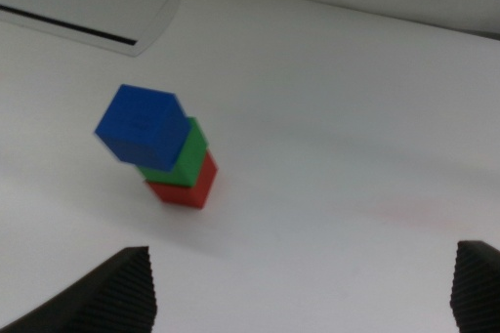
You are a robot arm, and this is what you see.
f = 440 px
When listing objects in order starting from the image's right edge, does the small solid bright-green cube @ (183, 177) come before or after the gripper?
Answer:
after
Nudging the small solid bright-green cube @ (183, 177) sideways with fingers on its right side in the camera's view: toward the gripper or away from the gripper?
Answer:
away from the gripper
